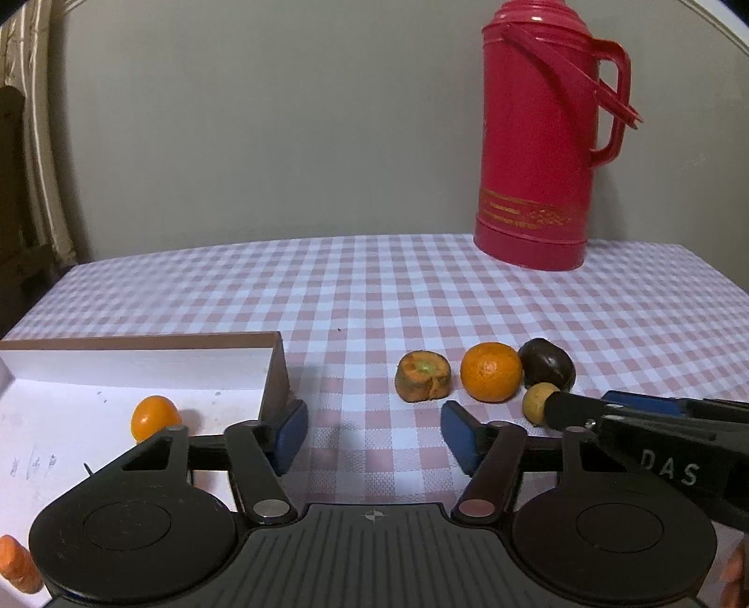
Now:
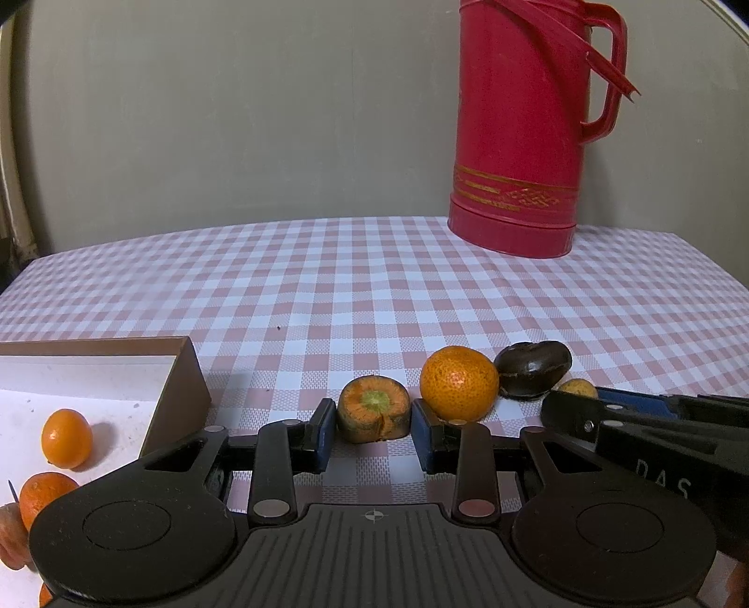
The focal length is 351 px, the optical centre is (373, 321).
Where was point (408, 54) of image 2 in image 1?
[436, 85]
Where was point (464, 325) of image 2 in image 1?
[494, 327]
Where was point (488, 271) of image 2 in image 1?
[511, 282]
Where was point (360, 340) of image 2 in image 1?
[410, 339]
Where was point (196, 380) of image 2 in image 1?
[283, 369]
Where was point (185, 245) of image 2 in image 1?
[235, 257]
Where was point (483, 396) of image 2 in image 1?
[510, 380]
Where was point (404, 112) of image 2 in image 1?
[433, 139]
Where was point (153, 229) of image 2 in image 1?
[198, 241]
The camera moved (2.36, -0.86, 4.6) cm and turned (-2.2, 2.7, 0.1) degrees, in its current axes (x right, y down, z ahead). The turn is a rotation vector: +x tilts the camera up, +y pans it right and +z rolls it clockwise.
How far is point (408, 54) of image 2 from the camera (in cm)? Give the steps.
Match in image 1: (436, 85)
Lens distortion: too large to triangulate
Depth ≈ 32.8 cm
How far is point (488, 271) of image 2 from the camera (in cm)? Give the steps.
Match in image 1: (511, 282)
Lens distortion: too large to triangulate
Depth ≈ 29.9 cm
